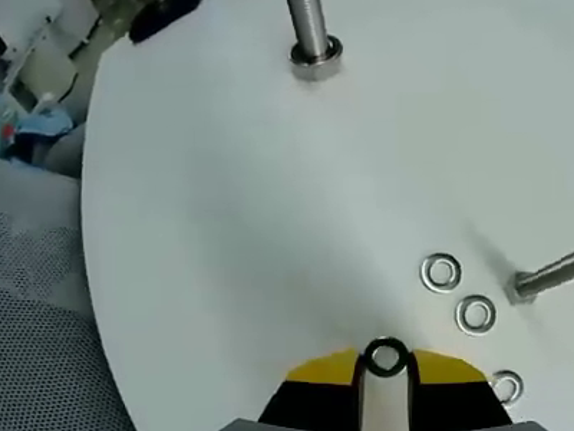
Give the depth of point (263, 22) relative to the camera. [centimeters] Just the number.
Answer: 24.9
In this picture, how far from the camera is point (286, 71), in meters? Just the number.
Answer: 0.206
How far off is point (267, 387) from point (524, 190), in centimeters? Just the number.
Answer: 16.6
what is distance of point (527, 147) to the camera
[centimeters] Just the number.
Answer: 12.9
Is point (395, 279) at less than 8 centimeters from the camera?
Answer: No.
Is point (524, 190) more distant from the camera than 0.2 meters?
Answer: No.
